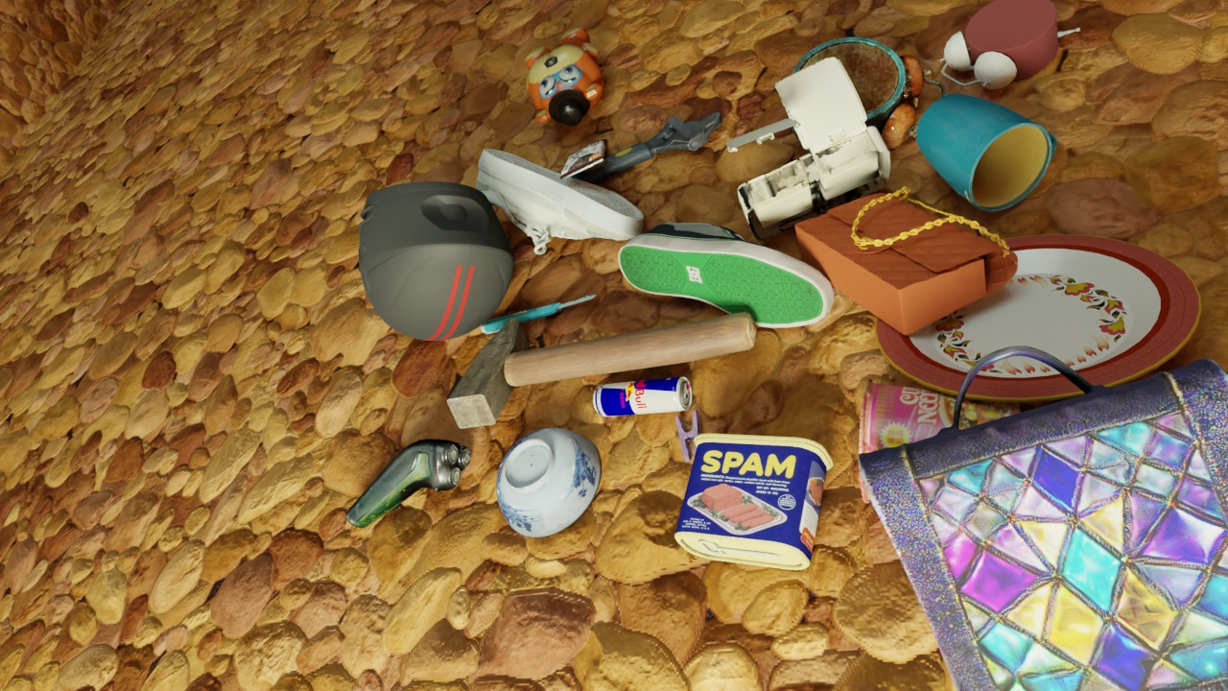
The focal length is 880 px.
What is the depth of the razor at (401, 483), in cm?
92.8
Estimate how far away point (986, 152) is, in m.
0.77
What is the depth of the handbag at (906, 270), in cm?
76.9
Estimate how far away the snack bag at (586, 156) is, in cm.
107.9
